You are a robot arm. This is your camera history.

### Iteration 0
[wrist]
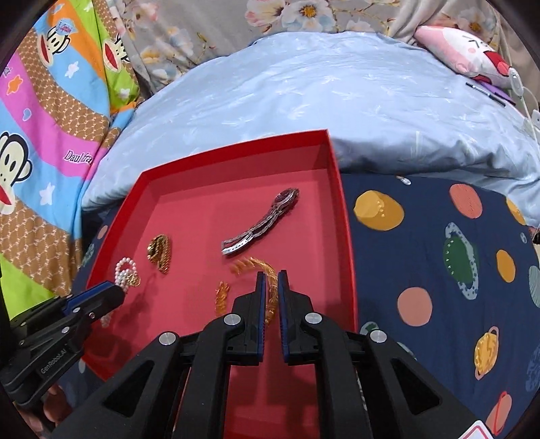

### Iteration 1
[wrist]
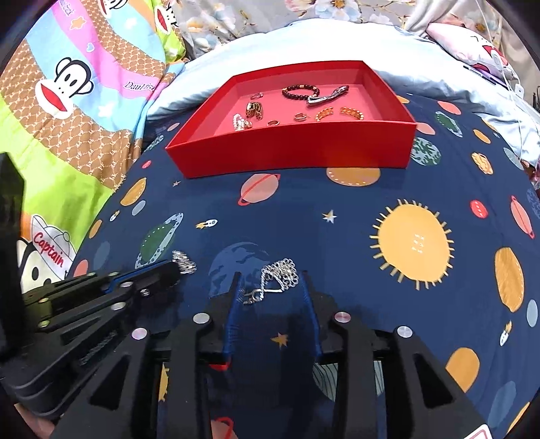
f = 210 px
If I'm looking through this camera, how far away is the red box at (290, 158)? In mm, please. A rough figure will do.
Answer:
I'd estimate 183 millimetres.
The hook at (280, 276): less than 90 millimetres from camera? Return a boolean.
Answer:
False
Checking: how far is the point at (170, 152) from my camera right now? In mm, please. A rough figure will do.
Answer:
Approximately 194 millimetres.
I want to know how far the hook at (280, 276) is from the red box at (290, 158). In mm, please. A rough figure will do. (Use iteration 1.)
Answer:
Close to 106 millimetres.
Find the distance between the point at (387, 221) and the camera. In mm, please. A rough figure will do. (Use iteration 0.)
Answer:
The camera is 163 millimetres from the point at (387, 221).
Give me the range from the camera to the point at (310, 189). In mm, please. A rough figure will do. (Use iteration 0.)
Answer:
Its depth is about 204 millimetres.
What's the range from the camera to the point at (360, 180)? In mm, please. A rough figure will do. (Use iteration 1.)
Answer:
Estimated at 166 millimetres.
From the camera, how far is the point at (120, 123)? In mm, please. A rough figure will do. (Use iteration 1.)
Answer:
370 millimetres or so.
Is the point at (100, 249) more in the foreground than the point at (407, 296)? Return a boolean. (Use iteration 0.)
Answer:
False
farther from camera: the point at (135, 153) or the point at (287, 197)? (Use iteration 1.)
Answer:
The point at (135, 153), it's more distant.
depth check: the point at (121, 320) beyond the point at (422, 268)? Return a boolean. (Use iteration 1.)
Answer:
False
